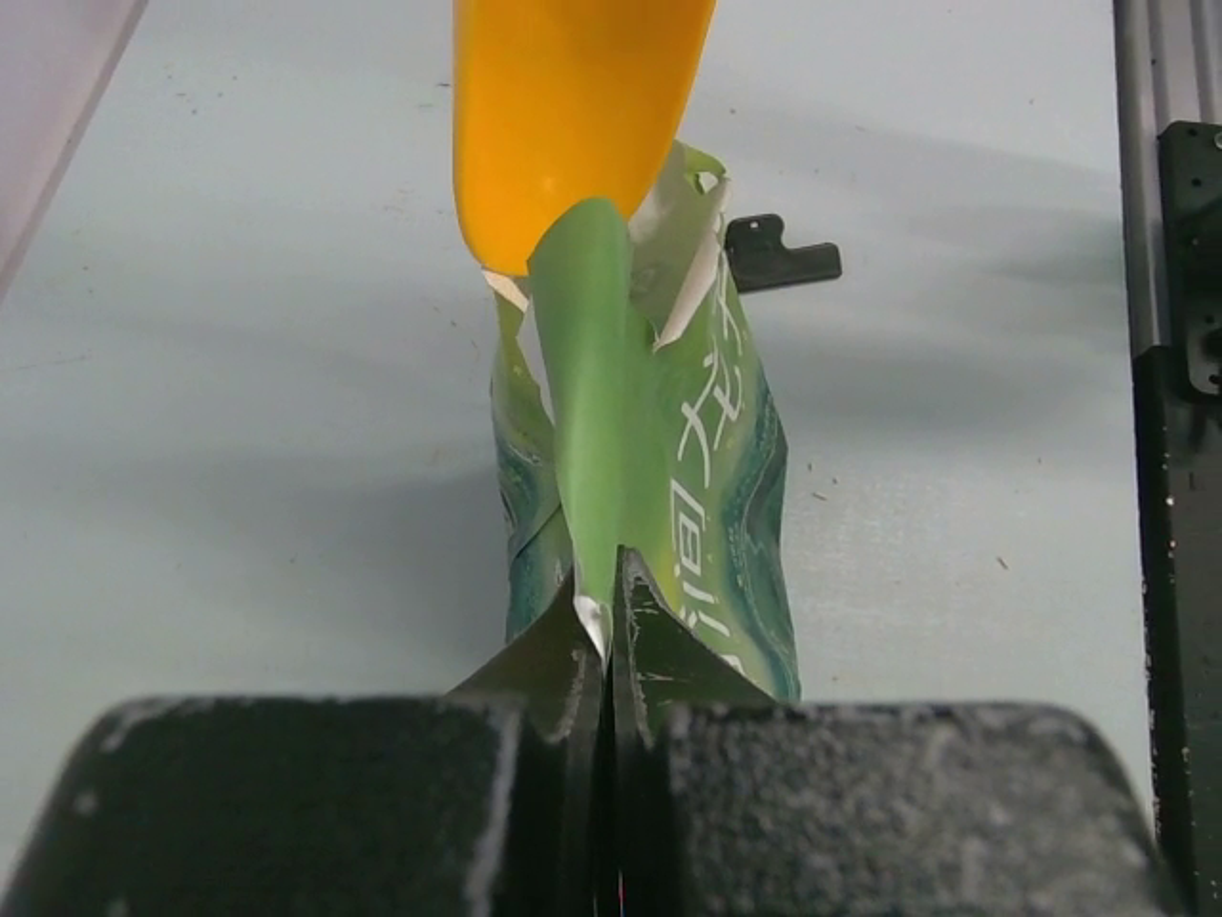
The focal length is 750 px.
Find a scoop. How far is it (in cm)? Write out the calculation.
Position in the image: (569, 86)
Endpoints: (455, 138), (673, 138)
Apparent size = 673 − 455 = 218 px
Real size ≈ 5.4 cm
Depth = focal length × real size ÷ apparent size = 750 × 5.4 ÷ 218 = 18.6 cm
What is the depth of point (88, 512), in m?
0.422
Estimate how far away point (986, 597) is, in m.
0.406
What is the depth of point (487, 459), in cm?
43.0
